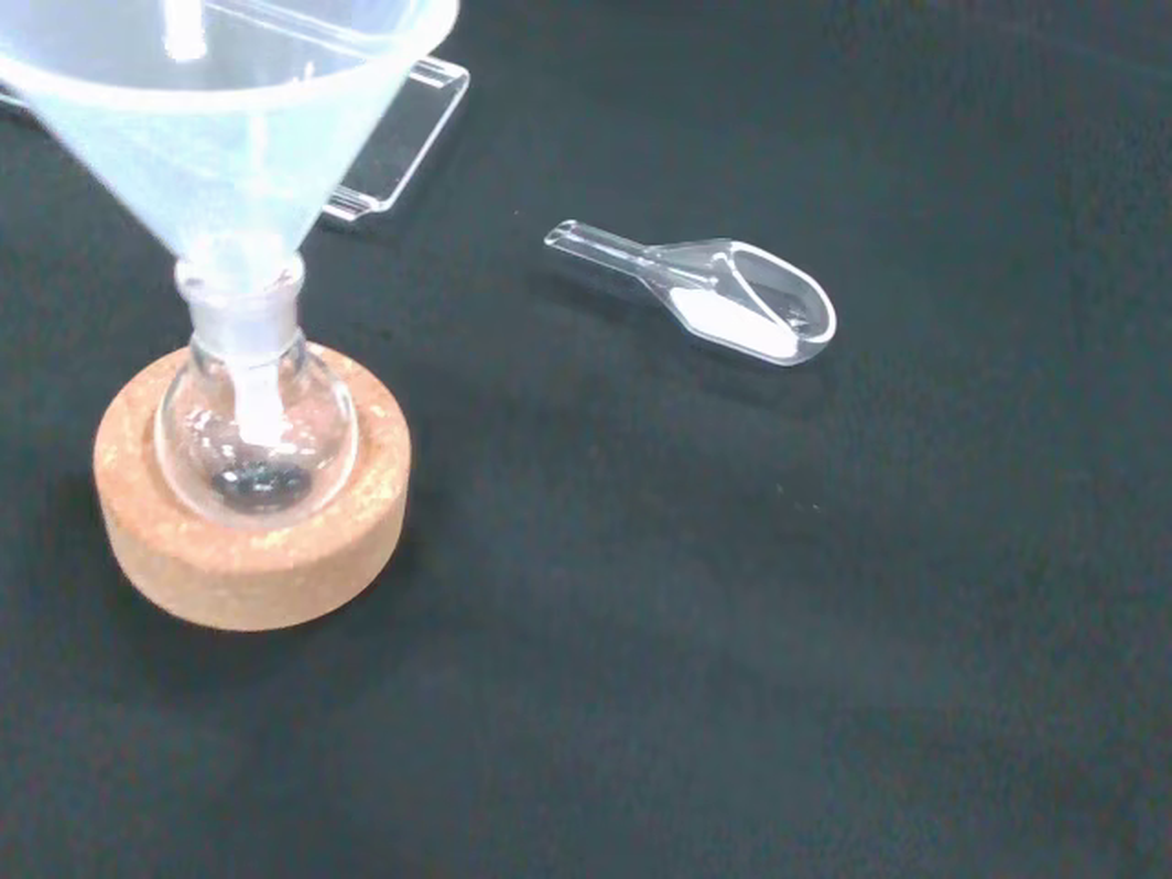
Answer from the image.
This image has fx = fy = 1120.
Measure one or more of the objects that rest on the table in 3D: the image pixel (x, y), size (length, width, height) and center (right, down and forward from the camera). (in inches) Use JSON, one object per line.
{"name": "glass weighing scoop", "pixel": [735, 295], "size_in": [4.1, 1.1, 1.1], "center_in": [1.4, -2.1, 15.4]}

